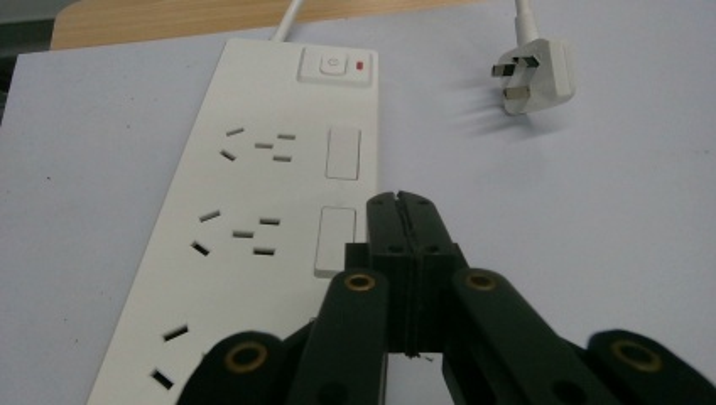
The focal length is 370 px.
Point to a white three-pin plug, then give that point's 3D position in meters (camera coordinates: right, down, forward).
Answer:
[534, 76], at (0.095, -0.068, 0.197)

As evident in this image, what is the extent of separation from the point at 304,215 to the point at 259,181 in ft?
0.08

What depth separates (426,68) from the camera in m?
0.24

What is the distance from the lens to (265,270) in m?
0.13

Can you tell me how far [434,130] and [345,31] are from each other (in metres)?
0.11

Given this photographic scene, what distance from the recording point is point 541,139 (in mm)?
215

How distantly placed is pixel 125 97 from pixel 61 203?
7.2 cm

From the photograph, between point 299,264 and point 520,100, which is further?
point 520,100

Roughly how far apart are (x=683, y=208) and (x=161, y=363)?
0.25 metres

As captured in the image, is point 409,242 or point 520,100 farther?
point 520,100

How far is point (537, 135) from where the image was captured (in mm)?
217

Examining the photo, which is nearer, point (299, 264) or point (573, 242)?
point (299, 264)

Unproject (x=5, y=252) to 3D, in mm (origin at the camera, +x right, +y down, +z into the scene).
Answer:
(-151, 21, 156)

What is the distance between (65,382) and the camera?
0.13 m

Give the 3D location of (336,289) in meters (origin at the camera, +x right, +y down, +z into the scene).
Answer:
(-0.004, 0.016, 0.069)

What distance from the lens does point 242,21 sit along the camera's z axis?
0.29 m

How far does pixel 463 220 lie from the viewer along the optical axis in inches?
7.17

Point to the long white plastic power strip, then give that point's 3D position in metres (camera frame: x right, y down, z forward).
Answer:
[254,210], at (-0.042, 0.003, 0.147)

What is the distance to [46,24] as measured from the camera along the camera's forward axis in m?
1.10
